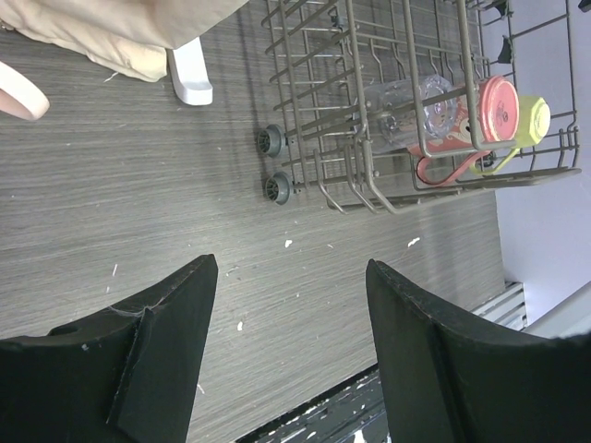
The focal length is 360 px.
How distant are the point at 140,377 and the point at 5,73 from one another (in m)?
0.23

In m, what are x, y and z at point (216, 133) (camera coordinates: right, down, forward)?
(-0.082, -0.093, 0.373)

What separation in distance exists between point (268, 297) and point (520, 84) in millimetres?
661

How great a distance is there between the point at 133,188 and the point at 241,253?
12.5 centimetres

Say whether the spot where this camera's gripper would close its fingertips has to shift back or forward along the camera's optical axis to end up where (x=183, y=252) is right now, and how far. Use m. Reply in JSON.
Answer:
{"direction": "forward", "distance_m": 0.199}

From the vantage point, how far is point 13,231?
272mm

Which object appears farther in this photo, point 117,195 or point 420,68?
point 420,68

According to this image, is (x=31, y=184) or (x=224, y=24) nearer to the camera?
(x=31, y=184)

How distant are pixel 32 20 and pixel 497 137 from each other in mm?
454

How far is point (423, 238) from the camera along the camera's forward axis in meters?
0.57

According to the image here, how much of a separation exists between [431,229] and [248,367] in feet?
1.21

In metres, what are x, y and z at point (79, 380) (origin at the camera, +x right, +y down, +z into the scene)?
(-0.034, 0.024, 0.055)

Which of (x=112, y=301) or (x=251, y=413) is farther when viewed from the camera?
(x=251, y=413)

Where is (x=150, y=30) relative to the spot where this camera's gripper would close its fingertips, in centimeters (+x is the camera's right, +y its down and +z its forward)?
(-9.1, -14.0, 8.0)

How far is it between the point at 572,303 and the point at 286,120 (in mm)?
386

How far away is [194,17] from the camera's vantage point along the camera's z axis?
0.658 feet

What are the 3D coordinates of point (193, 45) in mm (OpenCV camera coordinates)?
(-97, -168, 339)

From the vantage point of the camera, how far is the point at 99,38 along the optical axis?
11.08 inches

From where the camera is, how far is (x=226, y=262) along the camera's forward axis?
375mm

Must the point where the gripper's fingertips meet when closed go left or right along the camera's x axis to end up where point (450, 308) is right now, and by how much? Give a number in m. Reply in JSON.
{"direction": "right", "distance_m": 0.042}

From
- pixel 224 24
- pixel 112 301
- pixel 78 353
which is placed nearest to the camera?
pixel 78 353

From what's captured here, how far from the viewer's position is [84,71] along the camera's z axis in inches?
11.95

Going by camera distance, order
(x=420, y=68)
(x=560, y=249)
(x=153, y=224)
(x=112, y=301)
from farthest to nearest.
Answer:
(x=560, y=249) > (x=420, y=68) > (x=153, y=224) > (x=112, y=301)

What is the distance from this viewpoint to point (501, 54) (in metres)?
0.62

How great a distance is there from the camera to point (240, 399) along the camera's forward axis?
37.8cm

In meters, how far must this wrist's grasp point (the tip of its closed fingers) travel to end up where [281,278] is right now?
0.27

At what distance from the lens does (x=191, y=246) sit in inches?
13.91
